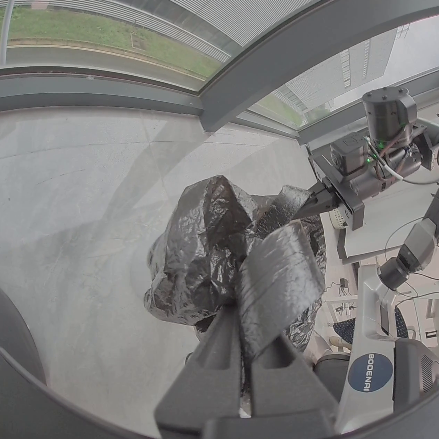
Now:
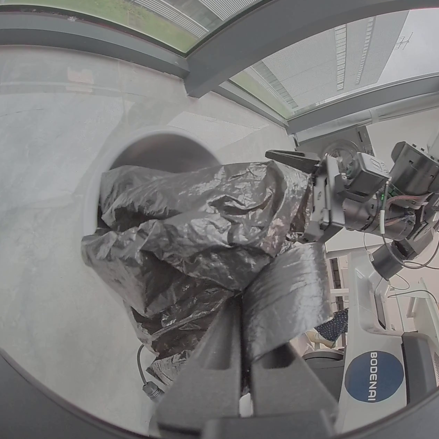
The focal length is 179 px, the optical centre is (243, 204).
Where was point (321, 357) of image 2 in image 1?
[333, 358]
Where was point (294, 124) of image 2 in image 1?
[305, 134]
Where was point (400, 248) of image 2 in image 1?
[404, 261]
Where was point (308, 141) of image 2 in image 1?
[321, 148]
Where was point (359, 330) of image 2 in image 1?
[362, 336]
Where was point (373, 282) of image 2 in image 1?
[380, 294]
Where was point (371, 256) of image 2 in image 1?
[379, 269]
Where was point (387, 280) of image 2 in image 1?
[393, 290]
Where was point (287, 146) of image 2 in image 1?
[300, 156]
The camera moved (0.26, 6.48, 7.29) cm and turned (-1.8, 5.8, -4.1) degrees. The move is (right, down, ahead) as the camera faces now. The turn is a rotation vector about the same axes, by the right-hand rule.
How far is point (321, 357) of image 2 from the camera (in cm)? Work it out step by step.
In image 1: (333, 358)
Lens distortion: too large to triangulate
Depth ≈ 24.7 cm
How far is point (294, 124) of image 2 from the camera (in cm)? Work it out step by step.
In image 1: (305, 134)
Lens distortion: too large to triangulate
Depth ≈ 175.9 cm
